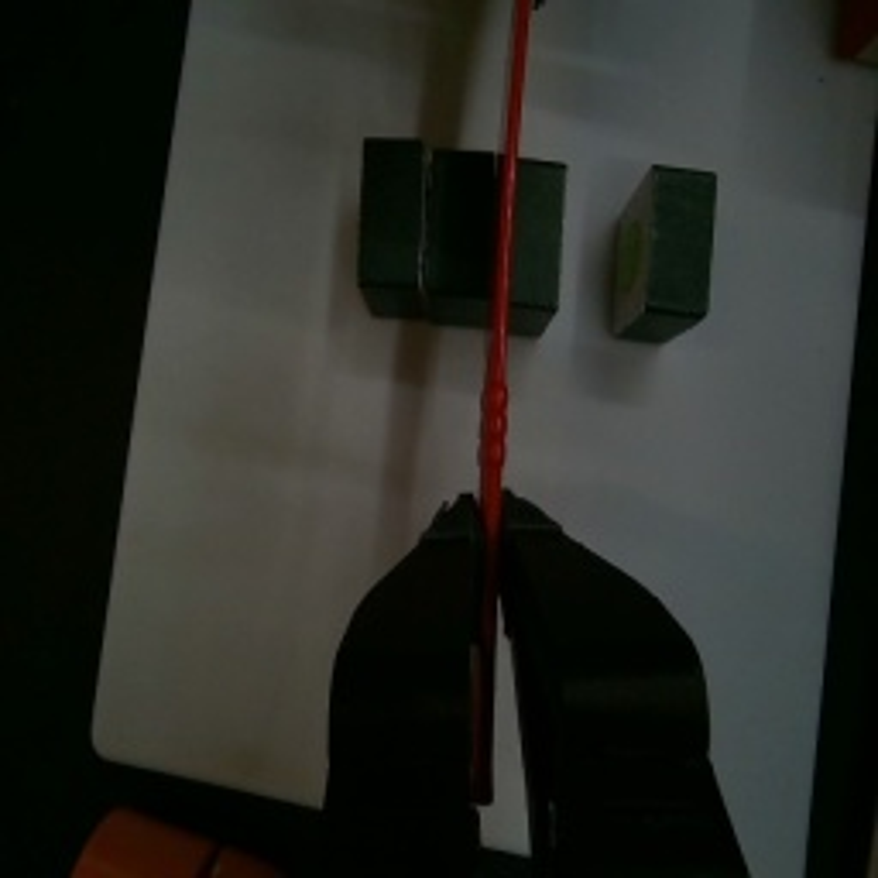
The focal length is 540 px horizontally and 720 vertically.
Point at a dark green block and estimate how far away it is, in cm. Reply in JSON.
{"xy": [667, 234], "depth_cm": 18.2}
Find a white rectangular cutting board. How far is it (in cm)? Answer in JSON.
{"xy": [289, 444], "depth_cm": 21.4}
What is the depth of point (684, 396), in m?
0.218
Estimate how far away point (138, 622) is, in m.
0.210
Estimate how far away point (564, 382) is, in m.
0.218
